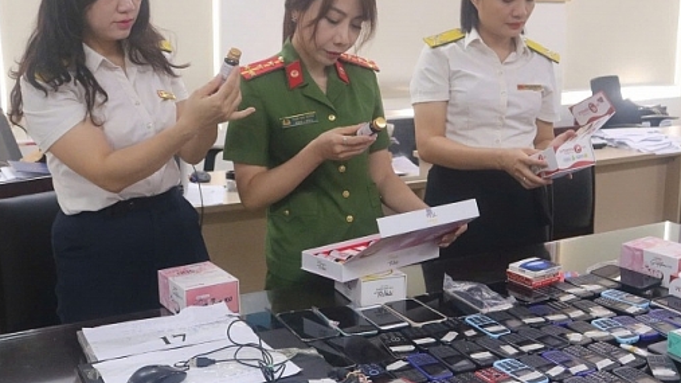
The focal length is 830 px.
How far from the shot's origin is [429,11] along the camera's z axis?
4.95 m

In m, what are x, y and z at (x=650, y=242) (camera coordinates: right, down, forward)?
(0.61, 0.10, 1.61)

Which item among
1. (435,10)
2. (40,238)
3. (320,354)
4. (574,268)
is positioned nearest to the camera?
(320,354)

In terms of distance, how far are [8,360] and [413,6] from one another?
4.00 meters

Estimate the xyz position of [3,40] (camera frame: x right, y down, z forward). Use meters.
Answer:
(-1.61, -0.72, 4.00)

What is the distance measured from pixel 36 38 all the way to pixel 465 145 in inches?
41.3

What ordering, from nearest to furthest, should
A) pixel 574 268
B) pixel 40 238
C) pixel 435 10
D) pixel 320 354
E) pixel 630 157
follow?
1. pixel 320 354
2. pixel 574 268
3. pixel 40 238
4. pixel 630 157
5. pixel 435 10

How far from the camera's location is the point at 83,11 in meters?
1.58

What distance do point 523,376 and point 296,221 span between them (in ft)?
2.29

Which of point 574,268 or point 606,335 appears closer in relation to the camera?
point 606,335

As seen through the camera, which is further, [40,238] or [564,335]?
[40,238]

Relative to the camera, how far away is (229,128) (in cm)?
170

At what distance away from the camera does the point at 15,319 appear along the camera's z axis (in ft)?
6.42

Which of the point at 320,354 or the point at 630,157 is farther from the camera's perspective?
the point at 630,157

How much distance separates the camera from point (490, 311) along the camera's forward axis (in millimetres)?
1379

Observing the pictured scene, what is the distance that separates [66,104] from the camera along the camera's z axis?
1566 mm

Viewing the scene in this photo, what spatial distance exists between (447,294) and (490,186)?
0.73 m

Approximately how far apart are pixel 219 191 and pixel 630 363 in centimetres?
176

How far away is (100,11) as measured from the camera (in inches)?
61.9

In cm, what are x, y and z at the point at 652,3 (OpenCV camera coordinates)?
(220, -133, 576)

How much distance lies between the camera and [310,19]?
5.46 feet

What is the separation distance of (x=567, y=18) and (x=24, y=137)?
3.48 metres

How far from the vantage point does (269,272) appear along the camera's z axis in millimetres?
1757
